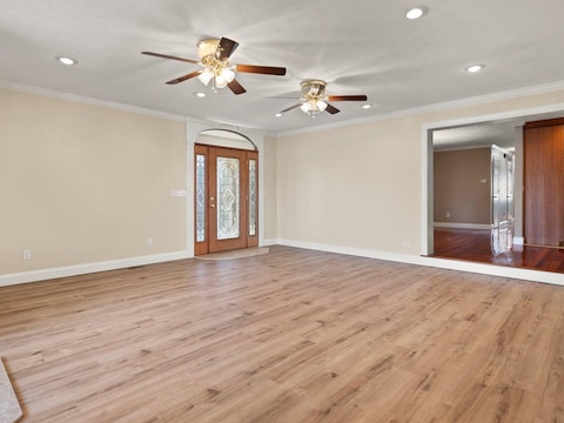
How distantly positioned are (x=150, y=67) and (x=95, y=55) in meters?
0.55

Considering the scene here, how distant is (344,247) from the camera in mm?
6606

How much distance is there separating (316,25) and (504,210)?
37.8 feet

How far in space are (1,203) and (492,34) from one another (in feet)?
19.6

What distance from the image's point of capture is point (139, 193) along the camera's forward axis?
221 inches

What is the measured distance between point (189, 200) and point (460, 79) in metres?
4.88

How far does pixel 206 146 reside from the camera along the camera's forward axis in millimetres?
6740

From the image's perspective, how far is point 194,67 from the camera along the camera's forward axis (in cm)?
371

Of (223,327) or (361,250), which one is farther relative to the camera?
(361,250)

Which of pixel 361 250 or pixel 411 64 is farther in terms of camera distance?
pixel 361 250

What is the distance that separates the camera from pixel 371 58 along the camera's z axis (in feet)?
11.1

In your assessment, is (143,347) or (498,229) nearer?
(143,347)

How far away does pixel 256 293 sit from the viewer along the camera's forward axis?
404 centimetres

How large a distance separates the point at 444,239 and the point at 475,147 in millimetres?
4012

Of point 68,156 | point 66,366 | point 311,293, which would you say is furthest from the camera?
point 68,156

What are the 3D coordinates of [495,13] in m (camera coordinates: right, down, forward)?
(1.73, -1.61, 2.54)

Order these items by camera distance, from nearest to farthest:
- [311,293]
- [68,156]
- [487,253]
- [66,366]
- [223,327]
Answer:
[66,366]
[223,327]
[311,293]
[68,156]
[487,253]

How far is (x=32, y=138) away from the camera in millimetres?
4544

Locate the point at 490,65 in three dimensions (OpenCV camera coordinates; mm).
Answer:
(2380, -1672, 3587)

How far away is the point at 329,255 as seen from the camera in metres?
6.45

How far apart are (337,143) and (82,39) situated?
15.4 feet

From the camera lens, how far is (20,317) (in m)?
3.31

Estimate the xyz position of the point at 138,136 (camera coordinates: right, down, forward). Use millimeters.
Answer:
(-2461, -1288, 5575)
